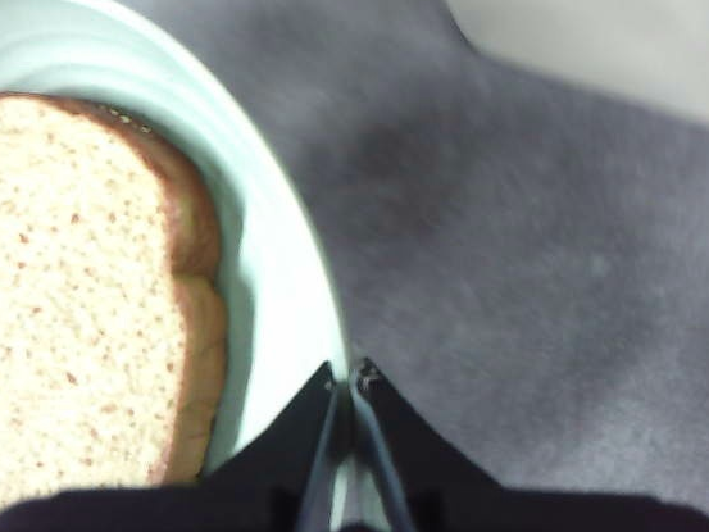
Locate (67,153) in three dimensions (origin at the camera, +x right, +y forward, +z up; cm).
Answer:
(-7.9, 15.8, 3.1)

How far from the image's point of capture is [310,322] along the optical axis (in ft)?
0.47

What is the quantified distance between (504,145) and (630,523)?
0.24 m

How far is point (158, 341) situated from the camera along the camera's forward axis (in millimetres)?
158

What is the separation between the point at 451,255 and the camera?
0.27m

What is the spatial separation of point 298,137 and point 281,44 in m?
0.07

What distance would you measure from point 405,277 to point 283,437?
189 millimetres

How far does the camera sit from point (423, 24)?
31.2 cm

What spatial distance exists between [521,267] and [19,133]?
0.20 metres

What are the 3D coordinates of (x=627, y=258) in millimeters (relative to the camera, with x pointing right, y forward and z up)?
(112, 241, 3)

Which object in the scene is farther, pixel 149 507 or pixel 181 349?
pixel 181 349

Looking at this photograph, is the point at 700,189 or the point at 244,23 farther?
the point at 244,23

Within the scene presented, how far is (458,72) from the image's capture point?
11.62 inches

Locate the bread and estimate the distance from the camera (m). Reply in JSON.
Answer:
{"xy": [44, 292], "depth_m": 0.169}

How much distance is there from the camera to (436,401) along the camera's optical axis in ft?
0.84

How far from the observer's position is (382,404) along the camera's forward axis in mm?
107

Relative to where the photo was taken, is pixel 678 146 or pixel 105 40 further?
pixel 678 146

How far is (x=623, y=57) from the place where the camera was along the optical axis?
0.21m
